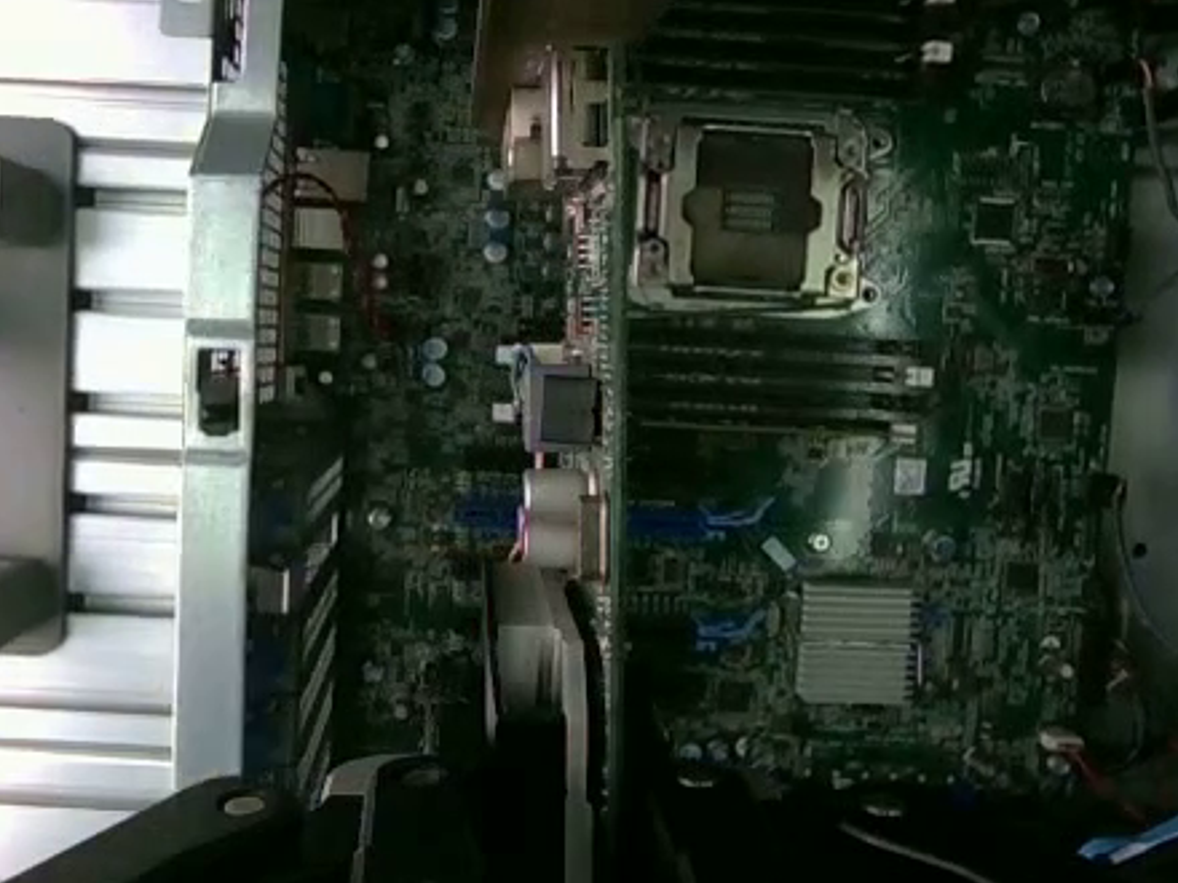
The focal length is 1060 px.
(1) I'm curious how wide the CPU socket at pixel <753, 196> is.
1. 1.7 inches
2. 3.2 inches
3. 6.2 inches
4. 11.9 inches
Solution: 2
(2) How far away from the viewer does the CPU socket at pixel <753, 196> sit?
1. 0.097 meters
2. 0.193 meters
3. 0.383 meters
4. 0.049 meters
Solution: 3
